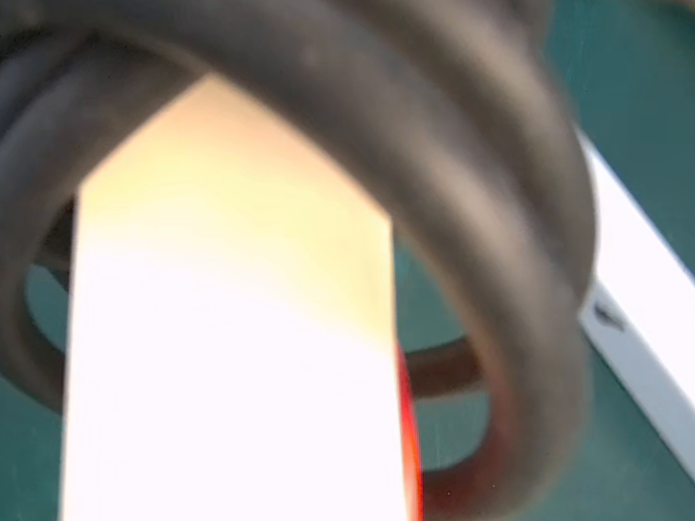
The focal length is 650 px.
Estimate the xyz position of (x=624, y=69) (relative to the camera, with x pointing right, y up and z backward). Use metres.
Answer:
(0.150, 0.098, -0.406)

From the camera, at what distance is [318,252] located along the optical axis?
0.063 metres

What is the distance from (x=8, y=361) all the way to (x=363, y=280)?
0.144ft

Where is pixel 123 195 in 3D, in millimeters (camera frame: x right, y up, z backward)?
(-22, 6, -60)

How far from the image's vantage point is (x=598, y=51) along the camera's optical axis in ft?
1.325

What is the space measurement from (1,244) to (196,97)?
0.93 inches

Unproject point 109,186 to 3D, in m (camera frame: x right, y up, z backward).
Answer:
(-0.023, 0.006, -0.060)

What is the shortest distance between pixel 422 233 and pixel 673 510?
312 mm

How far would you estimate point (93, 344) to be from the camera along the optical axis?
0.189ft

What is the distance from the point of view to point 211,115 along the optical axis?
0.206ft

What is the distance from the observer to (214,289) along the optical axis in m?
0.060

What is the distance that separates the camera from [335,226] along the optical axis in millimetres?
63

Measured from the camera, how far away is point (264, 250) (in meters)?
0.062

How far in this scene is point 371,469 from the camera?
6.1 centimetres

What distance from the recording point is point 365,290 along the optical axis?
0.063m
